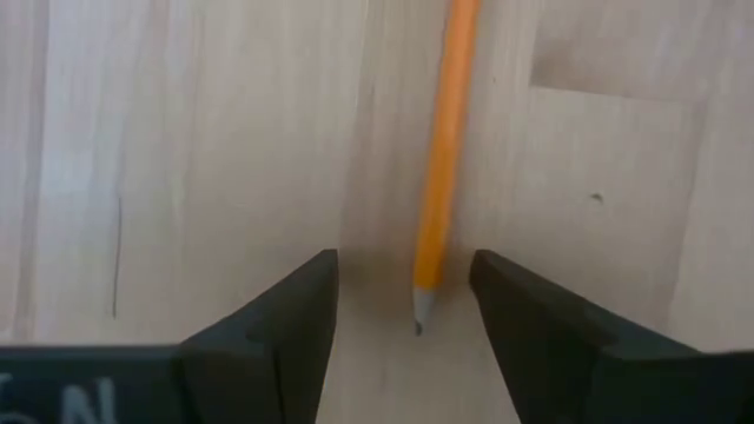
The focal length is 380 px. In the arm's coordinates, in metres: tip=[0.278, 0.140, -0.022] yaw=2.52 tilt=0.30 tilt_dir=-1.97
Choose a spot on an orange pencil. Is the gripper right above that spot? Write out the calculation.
Orange pencil: at (432, 236)
Going straight down, the gripper lands at: (415, 276)
Gap right in the picture ≈ 0.003 m
Gap up in the picture ≈ 0.012 m
Picture right, in the arm's axes = (cos(yaw), sin(yaw)) = (cos(2.52), sin(2.52)) = (-0.813, 0.582)
Picture up, in the arm's axes = (-sin(yaw), cos(yaw)) = (-0.582, -0.813)
Move = gap right × picture right + gap up × picture up = 0.003 × (-0.813, 0.582) + 0.012 × (-0.582, -0.813) = (-0.009, -0.008) m
Target = tip + move = (0.278, 0.140) + (-0.009, -0.008) = (0.269, 0.132) m
Length of the move = √((-0.009)² + (-0.008)²) = 0.012 m
Lined up (within 0.02 m)? 0.012 < 0.02, so yes
